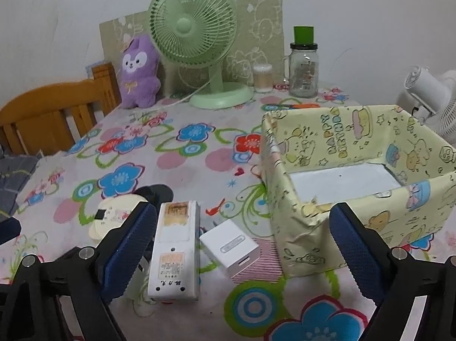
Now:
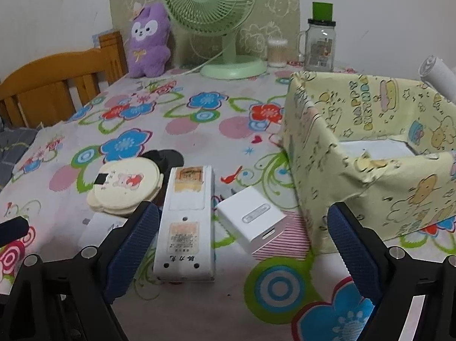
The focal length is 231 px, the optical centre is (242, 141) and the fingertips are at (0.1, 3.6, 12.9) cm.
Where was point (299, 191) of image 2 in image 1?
[272, 222]
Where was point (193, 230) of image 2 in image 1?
[179, 259]
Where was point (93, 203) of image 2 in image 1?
[94, 236]
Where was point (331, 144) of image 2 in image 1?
[285, 191]
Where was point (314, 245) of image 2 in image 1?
[285, 270]
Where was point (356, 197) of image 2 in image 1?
[306, 235]
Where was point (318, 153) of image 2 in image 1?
[278, 196]
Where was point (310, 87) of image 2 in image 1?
[282, 125]
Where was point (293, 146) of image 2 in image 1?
[267, 181]
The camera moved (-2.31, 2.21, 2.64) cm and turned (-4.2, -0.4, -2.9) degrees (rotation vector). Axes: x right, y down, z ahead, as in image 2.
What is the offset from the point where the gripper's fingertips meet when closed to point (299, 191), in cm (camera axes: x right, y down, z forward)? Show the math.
Same point in image 1: (272, 222)
Lens distortion: small
Without the rotation = (272, 222) rotated by (4.2, 0.4, 2.9) degrees = (269, 205)
Disparity in x = 269 - 299 = -30 px
Pixels from centre = 269 - 242 = 27 px
Depth = (focal length * move right - pixels from centre * move ahead) / disparity = (231 * (-2.31) - 27 * 2.64) / (-30) = (-533.61 - 71.28) / (-30) = -604.89 / (-30) = 20.2 cm
Right of the camera: about 5.2 cm
Down from the camera: about 4.6 cm
Offset = (right, down, depth) - fingertips = (5.2, 4.6, 20.2) - (0.1, 3.6, 12.9) = (5.1, 1.0, 7.3) cm
Between the fingers? no
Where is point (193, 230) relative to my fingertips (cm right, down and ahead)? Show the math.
Same point in image 1: (179, 259)
Lens distortion: too large to triangulate
Depth by eye: about 17.0 cm
Right of the camera: about -3.9 cm
Down from the camera: about 7.0 cm
Offset = (right, down, depth) - fingertips = (-3.9, 7.0, 17.0) - (0.1, 3.6, 12.9) = (-4.0, 3.4, 4.1) cm
Between the fingers? no
